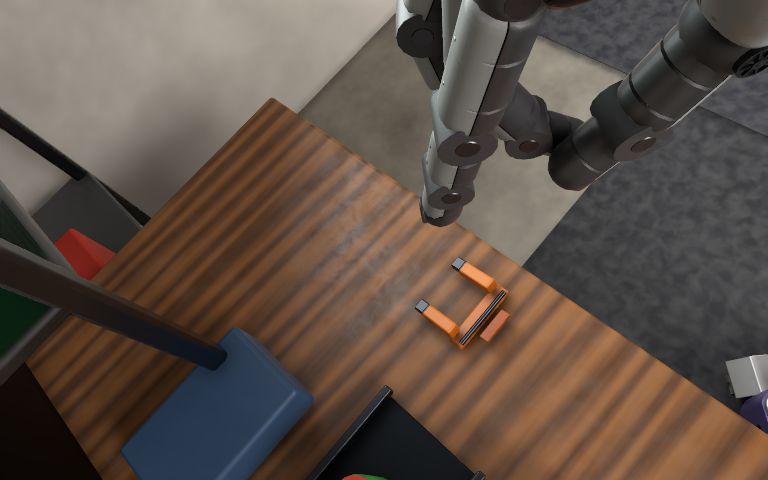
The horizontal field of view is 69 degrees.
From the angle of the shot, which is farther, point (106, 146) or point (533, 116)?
point (106, 146)

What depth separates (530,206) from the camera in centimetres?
192.4

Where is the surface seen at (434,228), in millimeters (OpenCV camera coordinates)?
(95, -22, 1062)

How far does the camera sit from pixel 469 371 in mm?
937

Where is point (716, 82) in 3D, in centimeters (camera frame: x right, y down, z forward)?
(13.9, -6.6, 23.4)

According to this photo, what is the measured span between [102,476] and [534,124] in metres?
1.06

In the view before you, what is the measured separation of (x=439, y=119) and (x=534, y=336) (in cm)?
75.2

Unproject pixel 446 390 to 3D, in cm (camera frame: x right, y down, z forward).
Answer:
(10.4, 25.0, 93.4)

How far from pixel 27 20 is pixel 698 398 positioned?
1717mm

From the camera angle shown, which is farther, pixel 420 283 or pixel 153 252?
pixel 153 252

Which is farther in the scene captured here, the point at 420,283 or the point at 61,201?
the point at 61,201

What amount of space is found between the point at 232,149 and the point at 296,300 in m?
0.42

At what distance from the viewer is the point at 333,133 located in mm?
2273

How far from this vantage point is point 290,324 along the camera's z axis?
1056 millimetres

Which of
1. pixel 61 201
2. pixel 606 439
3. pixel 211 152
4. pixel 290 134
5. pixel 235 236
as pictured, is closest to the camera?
pixel 606 439

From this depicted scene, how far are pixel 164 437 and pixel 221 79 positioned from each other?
1404mm

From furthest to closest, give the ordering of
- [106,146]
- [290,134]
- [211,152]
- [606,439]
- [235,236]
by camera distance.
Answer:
[211,152], [106,146], [290,134], [235,236], [606,439]

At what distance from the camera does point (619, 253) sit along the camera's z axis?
1.78 meters

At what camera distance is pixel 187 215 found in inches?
48.30

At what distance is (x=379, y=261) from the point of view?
1.06 meters

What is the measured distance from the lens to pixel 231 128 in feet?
7.04

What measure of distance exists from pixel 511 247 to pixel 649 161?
543 millimetres

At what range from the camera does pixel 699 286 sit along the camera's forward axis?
1675 mm
